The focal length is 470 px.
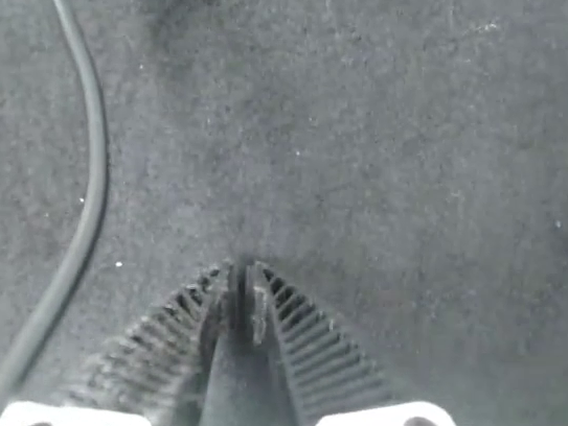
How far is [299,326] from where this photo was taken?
0.106 metres

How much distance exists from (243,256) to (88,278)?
0.143 feet

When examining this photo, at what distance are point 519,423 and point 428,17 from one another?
0.115m

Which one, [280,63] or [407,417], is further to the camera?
[280,63]

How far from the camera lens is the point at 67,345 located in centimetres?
13.1

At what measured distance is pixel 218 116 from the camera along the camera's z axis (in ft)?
0.444

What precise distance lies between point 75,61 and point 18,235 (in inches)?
2.07

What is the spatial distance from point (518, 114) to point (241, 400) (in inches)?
4.35

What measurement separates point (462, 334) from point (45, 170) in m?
0.125

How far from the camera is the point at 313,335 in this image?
0.336 ft

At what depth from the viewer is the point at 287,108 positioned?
0.444ft

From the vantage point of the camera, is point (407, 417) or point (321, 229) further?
point (321, 229)

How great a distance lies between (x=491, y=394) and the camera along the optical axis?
13.1 centimetres

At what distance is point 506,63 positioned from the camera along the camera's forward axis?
0.136 m

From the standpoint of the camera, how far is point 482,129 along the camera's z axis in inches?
5.33

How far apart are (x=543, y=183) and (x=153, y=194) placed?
10.9cm

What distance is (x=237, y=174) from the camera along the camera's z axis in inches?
5.29

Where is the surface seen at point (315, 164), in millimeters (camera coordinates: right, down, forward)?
(9, -14, 134)

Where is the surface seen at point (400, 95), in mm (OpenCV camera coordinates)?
(33, -34, 136)

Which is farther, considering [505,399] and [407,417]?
[505,399]

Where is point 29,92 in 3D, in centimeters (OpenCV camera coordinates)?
(-7.4, -3.5, 13.6)
